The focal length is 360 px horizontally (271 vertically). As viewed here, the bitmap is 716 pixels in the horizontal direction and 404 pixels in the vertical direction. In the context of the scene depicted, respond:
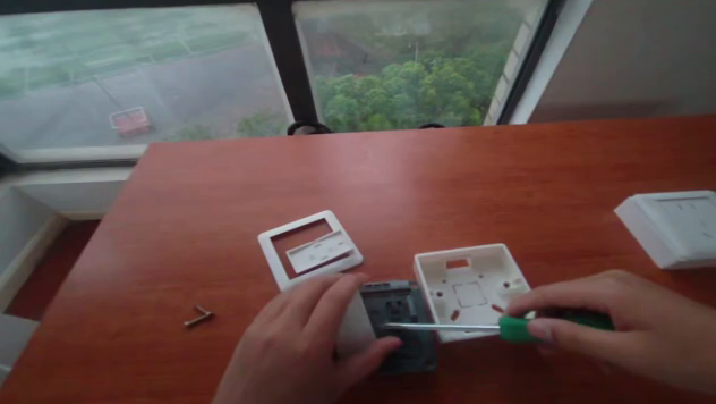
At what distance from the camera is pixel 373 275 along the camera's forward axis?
374mm

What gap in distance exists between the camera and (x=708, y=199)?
1.199 ft

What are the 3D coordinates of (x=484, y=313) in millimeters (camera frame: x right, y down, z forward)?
(112, 125, 349)

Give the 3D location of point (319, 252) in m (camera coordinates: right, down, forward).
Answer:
(-0.039, 0.064, 0.388)

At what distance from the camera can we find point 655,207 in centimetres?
36.6

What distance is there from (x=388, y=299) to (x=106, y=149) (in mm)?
1085

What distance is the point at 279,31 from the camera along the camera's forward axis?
61.0cm

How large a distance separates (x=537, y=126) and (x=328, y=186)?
32.8cm

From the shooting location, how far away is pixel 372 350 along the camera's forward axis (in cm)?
29.6

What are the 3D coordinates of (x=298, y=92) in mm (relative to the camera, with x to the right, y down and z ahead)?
(-134, -325, 758)

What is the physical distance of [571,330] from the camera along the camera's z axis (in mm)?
248

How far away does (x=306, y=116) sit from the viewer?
0.839 m

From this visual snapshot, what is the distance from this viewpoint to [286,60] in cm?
68.2

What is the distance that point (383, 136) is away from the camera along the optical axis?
0.509 meters
